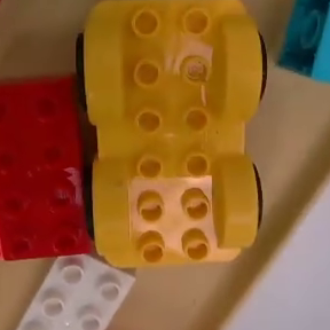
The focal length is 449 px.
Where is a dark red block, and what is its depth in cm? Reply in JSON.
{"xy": [31, 166], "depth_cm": 15.4}
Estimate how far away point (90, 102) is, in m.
0.14
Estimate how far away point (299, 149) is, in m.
0.18
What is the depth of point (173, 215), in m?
0.16
